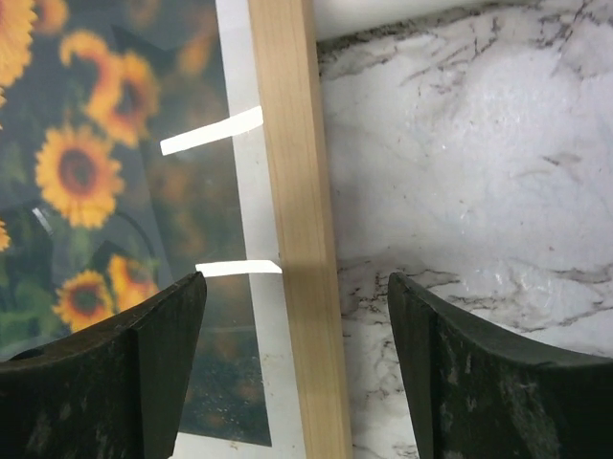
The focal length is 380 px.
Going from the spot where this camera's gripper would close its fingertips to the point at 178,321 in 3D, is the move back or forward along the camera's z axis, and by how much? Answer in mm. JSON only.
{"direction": "back", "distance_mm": 30}

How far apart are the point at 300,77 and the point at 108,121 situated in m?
0.105

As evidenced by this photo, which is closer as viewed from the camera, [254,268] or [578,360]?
[578,360]

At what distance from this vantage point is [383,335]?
0.191m

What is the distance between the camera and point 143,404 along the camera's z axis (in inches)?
3.67

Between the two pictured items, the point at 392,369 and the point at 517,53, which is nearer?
the point at 517,53

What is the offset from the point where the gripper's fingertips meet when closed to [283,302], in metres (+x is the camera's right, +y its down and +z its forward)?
(-0.007, 0.015, 0.036)

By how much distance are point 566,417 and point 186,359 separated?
110 mm

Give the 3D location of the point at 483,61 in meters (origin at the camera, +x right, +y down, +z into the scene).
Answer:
(0.075, -0.074, 0.160)

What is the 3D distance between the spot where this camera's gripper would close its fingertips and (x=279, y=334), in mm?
54

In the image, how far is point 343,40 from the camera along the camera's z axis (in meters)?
0.174

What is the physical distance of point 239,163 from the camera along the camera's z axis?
0.564 ft

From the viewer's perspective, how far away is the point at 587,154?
0.155m

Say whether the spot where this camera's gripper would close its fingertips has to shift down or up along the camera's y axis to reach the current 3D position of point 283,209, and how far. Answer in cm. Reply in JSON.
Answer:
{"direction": "up", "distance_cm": 2.9}

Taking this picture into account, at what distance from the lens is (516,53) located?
15.6cm

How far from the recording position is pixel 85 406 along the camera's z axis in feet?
0.229

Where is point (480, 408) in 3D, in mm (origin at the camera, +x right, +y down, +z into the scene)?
(32, 33, 70)

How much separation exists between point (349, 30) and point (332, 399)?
6.51 inches

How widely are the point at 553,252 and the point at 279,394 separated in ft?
0.495

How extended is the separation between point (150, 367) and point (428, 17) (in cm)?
17.3

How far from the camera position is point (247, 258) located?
183 mm

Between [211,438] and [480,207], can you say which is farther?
[211,438]

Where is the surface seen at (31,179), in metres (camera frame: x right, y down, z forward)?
(-0.155, -0.030, 0.207)

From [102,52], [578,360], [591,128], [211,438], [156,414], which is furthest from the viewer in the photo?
[211,438]

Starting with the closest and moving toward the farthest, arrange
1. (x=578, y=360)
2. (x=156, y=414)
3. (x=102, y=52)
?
(x=578, y=360)
(x=156, y=414)
(x=102, y=52)

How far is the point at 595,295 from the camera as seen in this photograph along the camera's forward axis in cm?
16.2

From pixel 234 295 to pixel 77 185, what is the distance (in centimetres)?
10.4
